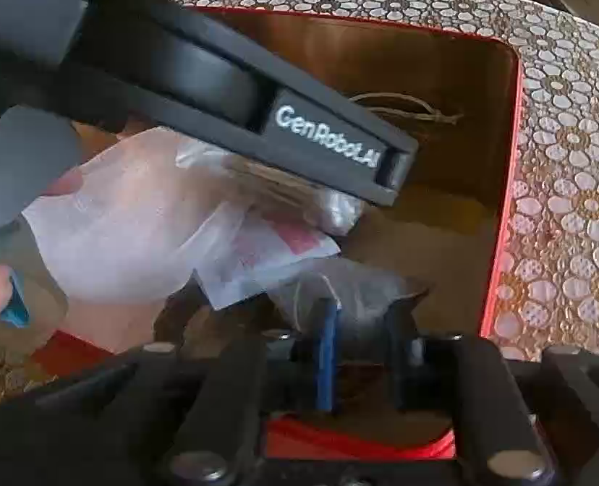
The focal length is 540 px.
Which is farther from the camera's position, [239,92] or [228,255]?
[228,255]

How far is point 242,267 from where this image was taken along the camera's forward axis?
0.618 feet

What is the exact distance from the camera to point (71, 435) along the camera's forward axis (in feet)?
0.206

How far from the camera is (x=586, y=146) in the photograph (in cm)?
25.1

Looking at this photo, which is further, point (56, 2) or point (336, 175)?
point (336, 175)

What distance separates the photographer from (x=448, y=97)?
0.805ft

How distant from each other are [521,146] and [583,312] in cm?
9.8

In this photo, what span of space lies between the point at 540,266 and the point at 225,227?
0.132 m

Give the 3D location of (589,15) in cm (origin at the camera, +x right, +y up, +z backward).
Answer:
(70.9, 55.2, -109.9)

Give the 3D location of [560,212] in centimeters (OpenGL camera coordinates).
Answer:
(12.1, 1.2, -22.9)

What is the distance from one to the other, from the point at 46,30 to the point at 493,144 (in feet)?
0.680

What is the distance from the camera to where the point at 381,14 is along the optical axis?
344 millimetres

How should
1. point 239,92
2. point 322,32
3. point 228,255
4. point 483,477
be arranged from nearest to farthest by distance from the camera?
point 483,477, point 239,92, point 228,255, point 322,32

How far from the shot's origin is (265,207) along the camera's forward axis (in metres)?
0.201

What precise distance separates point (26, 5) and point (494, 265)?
0.135 m

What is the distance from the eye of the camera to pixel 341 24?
23.7 cm

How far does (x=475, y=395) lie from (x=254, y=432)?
3.2 centimetres

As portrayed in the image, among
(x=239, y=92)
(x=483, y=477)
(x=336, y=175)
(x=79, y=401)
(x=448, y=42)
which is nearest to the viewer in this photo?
(x=483, y=477)

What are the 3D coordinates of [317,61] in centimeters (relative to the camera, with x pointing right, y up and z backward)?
(0.8, 9.0, -25.8)

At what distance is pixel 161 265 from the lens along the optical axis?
191 millimetres

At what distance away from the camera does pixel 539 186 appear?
0.240 m

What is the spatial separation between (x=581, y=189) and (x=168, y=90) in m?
0.214

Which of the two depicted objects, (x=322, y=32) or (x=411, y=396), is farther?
(x=322, y=32)
